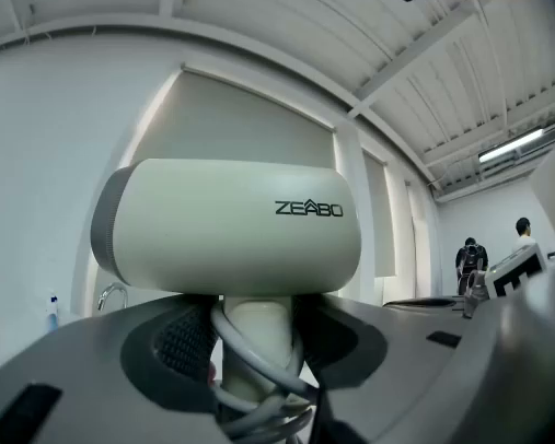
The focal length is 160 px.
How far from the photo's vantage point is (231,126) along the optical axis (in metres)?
0.997

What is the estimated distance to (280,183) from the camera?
0.228 ft

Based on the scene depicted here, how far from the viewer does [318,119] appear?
1494 mm

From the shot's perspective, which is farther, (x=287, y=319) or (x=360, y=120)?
(x=360, y=120)

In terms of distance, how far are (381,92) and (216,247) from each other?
204.4cm

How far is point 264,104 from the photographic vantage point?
47.47 inches

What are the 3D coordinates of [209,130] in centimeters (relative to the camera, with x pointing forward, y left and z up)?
(90.5, 42.2, 58.8)

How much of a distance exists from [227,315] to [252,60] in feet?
5.562

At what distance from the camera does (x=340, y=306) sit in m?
0.069

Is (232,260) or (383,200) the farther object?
(383,200)

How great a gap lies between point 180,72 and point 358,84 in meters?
1.732

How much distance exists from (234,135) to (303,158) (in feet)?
1.920

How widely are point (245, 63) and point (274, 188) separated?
1.562 m

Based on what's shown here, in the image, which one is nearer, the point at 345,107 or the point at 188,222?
the point at 188,222

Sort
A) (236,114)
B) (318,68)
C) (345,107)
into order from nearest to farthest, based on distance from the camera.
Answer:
(236,114), (318,68), (345,107)

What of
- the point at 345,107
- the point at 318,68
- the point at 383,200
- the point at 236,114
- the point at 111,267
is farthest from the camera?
the point at 383,200

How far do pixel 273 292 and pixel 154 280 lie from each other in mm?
53

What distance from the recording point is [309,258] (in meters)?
0.067

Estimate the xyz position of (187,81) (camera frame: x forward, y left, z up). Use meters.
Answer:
(0.871, 0.636, 1.057)

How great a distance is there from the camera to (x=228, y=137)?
96.8 cm

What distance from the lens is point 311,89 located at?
4.357ft

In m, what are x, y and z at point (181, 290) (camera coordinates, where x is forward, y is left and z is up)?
(0.065, 0.043, -0.032)

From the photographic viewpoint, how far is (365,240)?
1263 mm
